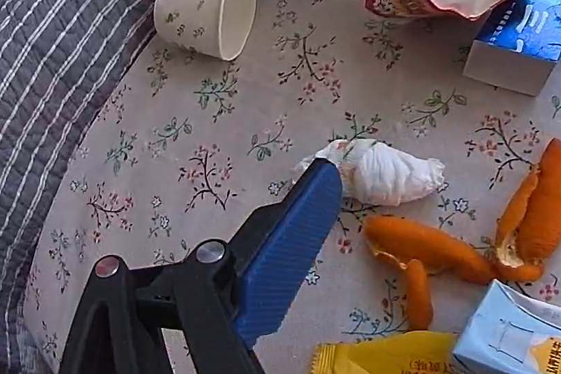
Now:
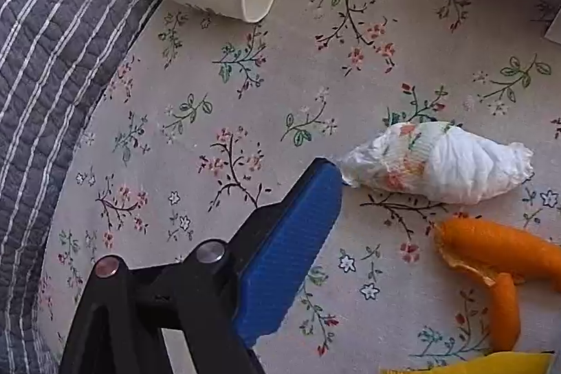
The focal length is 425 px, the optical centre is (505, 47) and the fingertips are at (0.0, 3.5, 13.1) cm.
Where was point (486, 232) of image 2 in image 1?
[403, 228]
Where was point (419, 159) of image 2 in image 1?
[350, 167]
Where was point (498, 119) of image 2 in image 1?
[420, 140]
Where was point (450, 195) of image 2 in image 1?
[375, 197]
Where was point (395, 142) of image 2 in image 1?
[333, 154]
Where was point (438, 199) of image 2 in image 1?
[367, 201]
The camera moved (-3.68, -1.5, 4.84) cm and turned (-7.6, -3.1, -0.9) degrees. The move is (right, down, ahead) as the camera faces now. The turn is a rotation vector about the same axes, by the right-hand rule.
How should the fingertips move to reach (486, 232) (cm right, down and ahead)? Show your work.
Same point in image 1: (403, 228)
Lens distortion: large, but it has little effect on this depth
Without the rotation = (403, 228) rotated by (7.6, 3.1, 0.9) degrees = (429, 162)
Shift in y = 162 - 232 = -70 px
Pixels from centre = 162 - 47 = 115 px
Depth = (focal length * move down - pixels from centre * move ahead) / shift = (425 * (-1.5) - 115 * 4.84) / (-70) = (-637.5 - 556.6) / (-70) = -1194.1 / (-70) = 17.1 cm
Right of the camera ≈ -0.8 cm
Down from the camera ≈ 8.0 cm
Offset = (right, down, depth) - fingertips = (-0.8, 8.0, 17.1) - (0.0, 3.5, 13.1) = (-0.8, 4.5, 4.0) cm
Would the fingertips close on that exact spot? no
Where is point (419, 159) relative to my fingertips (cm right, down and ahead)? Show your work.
Same point in image 1: (350, 167)
Lens distortion: too large to triangulate
Depth ≈ 18.5 cm
Right of the camera ≈ -3.9 cm
Down from the camera ≈ 5.1 cm
Offset = (right, down, depth) - fingertips = (-3.9, 5.1, 18.5) - (0.0, 3.5, 13.1) = (-3.9, 1.6, 5.4) cm
Would the fingertips close on that exact spot? no
